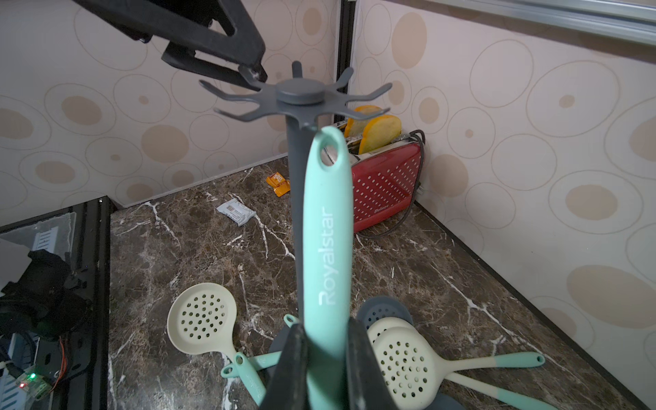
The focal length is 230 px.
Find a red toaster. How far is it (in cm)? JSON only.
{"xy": [386, 168], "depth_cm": 46.5}
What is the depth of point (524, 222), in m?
0.466
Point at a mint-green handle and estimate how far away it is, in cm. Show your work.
Position in the image: (329, 181)
Edge pixels: (303, 267), (351, 268)
Size in pixels = √((351 - 303)² + (268 - 267)²) = 48 px
Real size ≈ 1.8 cm
Distance = focal length · real size / size in pixels = 230 · 1.8 / 48 = 8.6 cm
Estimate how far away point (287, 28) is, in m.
0.601
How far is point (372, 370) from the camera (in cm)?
6.7
